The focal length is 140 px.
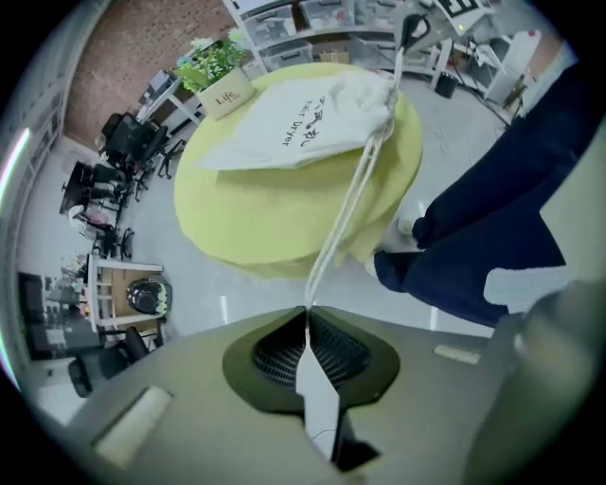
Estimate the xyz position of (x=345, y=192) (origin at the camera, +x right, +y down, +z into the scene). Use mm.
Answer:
(41, -48, 143)

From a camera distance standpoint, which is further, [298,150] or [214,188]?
[214,188]

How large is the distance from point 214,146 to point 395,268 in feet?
2.220

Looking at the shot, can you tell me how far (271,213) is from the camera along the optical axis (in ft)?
0.543

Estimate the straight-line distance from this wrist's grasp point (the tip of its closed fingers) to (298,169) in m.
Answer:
0.148

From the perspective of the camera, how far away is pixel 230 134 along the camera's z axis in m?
0.217

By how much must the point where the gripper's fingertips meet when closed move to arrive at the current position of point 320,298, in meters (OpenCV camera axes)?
(0.073, 0.284, 0.650)

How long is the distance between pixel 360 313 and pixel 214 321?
3.333 feet

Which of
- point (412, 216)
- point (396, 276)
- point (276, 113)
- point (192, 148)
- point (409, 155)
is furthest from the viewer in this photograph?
point (412, 216)

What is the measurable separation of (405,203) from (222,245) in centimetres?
93.8

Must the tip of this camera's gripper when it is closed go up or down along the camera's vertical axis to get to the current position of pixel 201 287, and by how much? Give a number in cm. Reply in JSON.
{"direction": "down", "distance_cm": 33.7}

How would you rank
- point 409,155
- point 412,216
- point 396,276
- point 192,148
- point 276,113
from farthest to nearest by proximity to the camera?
1. point 412,216
2. point 396,276
3. point 192,148
4. point 276,113
5. point 409,155

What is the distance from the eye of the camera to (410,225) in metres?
0.655

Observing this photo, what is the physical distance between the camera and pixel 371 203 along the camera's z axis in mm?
146

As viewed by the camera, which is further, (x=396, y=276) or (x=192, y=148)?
(x=396, y=276)

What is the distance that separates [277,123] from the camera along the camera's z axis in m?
0.181

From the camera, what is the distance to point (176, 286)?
1.028 m

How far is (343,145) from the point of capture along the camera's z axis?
137 mm

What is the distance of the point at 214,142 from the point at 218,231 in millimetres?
205

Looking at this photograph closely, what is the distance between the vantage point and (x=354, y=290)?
28.77 inches

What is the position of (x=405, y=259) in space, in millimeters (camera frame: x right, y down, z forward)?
(381, 79, 481)

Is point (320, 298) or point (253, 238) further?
point (320, 298)

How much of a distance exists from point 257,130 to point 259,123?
0.053 ft

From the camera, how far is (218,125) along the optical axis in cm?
24.7

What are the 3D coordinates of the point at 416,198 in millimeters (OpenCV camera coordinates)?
(678, -246, 739)

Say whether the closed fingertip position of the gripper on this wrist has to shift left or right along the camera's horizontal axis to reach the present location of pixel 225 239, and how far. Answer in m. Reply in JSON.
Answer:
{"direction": "left", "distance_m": 0.118}

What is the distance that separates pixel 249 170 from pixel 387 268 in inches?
23.93
